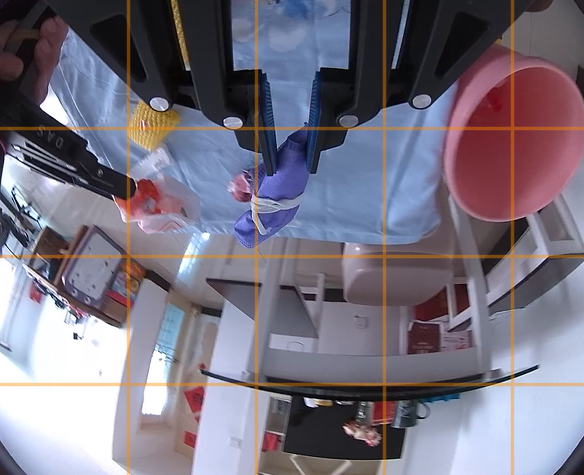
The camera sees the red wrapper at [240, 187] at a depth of twenty-nine centimetres.
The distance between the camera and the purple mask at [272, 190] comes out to fourteen centimetres.
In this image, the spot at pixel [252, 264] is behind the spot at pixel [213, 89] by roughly one hundred sixty-seven centimetres.
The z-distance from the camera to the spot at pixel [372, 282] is fifty-seven centimetres.
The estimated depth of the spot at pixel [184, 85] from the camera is six centimetres.
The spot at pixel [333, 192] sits thirty-one centimetres from the camera.
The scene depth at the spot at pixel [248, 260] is one hundred sixty-seven centimetres.
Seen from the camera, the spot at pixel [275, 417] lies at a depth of one hundred forty-five centimetres.
